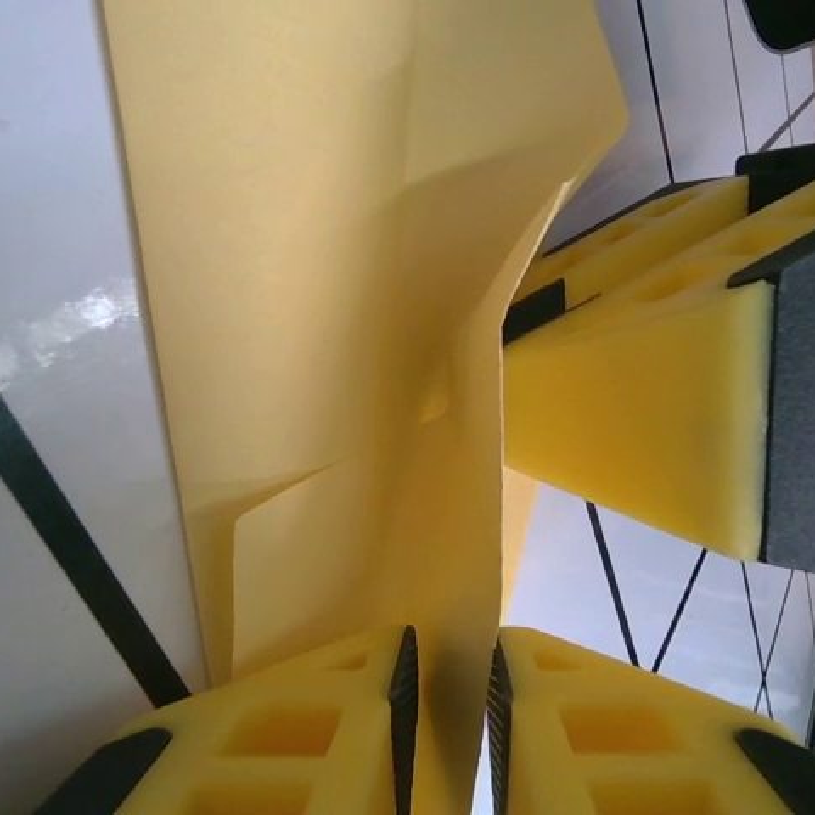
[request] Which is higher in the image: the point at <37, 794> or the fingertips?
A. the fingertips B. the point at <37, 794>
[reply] A
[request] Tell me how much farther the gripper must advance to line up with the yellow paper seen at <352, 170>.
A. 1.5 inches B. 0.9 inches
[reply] A
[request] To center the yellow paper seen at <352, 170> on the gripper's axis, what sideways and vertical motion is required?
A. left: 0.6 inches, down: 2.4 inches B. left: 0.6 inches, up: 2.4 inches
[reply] B
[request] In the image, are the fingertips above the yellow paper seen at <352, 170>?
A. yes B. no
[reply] B
